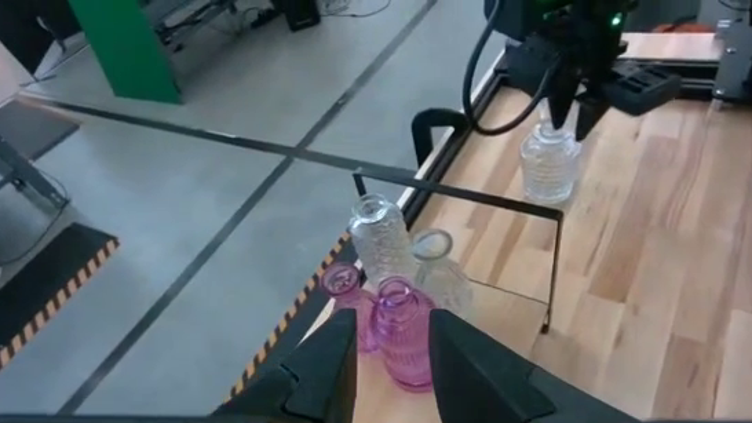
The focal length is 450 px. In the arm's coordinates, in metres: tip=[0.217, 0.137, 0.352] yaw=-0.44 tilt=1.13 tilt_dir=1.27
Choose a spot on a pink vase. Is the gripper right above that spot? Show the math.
Pink vase: at (400, 331)
Spot straight below the gripper: below the picture
Error right in the picture ≈ -0.039 m
Error up in the picture ≈ 0.148 m
Picture right, in the arm's axes = (cos(yaw), sin(yaw)) = (cos(-0.44), sin(-0.44)) = (0.905, -0.426)
Picture up, in the arm's axes = (-sin(yaw), cos(yaw)) = (0.426, 0.905)
Move = error right × picture right + error up × picture up = -0.039 × (0.905, -0.426) + 0.148 × (0.426, 0.905) = (0.028, 0.151) m
Goal = tip + move = (0.217, 0.137) + (0.028, 0.151) = (0.245, 0.288) m
Distance to move = √(0.028² + 0.151²) = 0.154 m
Lined up (within 0.02 m)? 0.154 ≥ 0.02, so no
